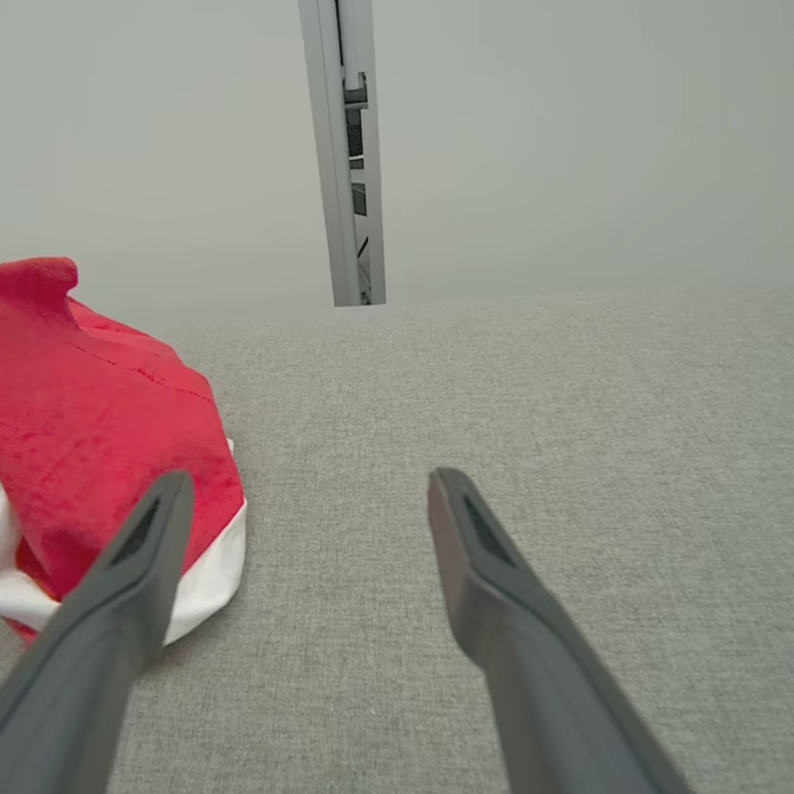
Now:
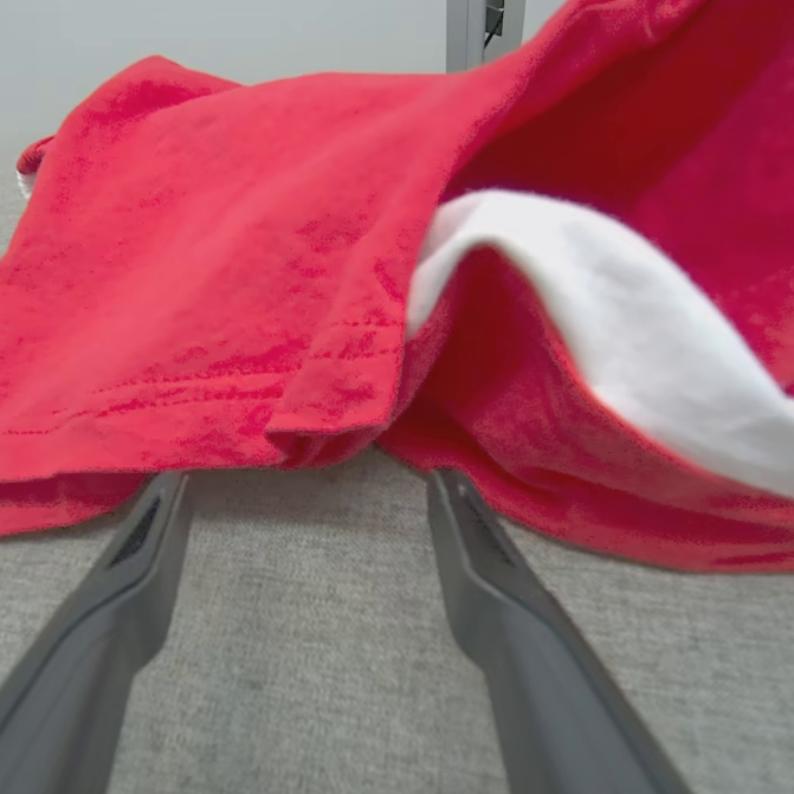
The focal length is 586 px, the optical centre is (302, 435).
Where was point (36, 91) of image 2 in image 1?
hidden
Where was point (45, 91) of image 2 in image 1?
hidden
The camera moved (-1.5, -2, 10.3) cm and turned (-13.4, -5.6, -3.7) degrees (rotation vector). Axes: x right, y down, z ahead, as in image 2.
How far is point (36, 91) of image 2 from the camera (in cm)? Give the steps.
Match in image 1: hidden, so can't triangulate
Estimated depth ≈ 65.4 cm
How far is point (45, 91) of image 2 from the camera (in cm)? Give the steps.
Match in image 1: hidden, so can't triangulate
Estimated depth ≈ 65.1 cm
